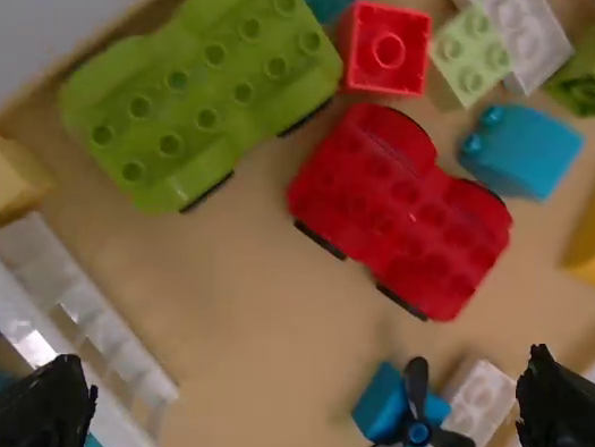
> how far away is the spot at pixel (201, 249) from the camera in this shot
18.9 centimetres
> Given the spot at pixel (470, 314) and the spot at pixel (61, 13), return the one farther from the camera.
the spot at pixel (470, 314)
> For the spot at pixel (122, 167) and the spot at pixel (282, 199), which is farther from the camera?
the spot at pixel (282, 199)
